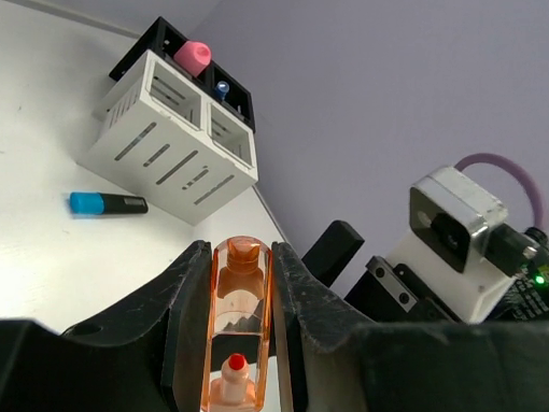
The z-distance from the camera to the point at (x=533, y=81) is 64 centimetres.
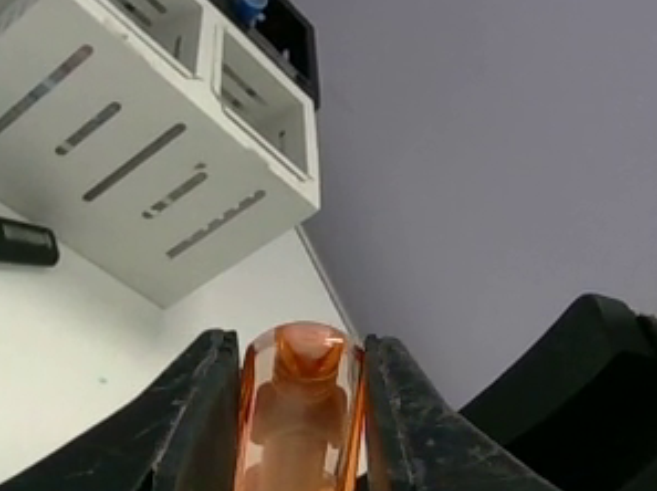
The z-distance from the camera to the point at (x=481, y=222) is 75 centimetres.
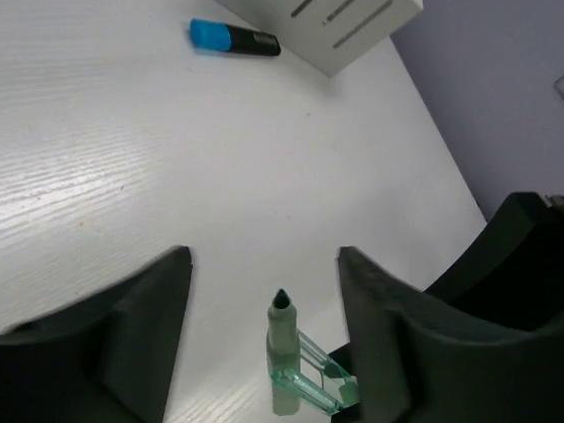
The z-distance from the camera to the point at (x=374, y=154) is 49 centimetres.
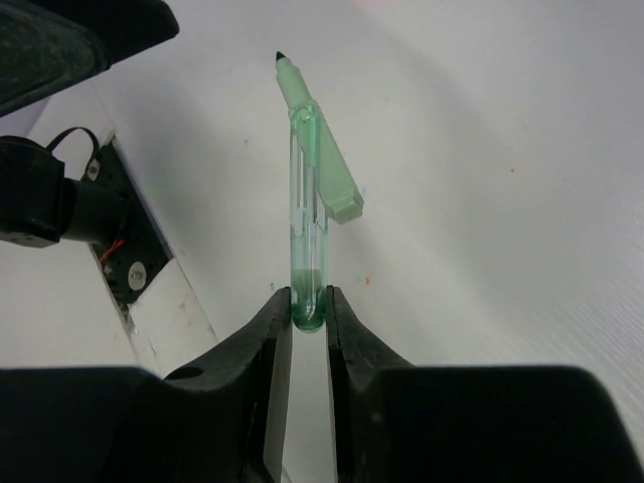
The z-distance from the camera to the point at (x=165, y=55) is 45 centimetres.
